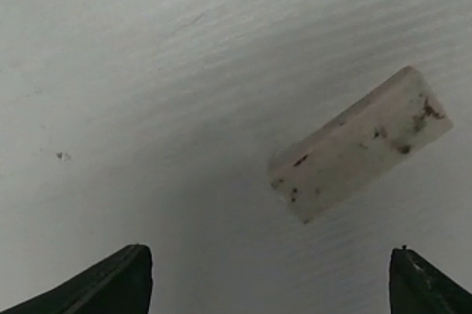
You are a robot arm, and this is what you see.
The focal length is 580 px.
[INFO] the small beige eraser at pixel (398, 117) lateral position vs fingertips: 37mm to the right
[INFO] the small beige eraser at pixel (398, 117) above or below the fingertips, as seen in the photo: above
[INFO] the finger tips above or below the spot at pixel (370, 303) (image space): above
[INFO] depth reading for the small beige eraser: 166mm
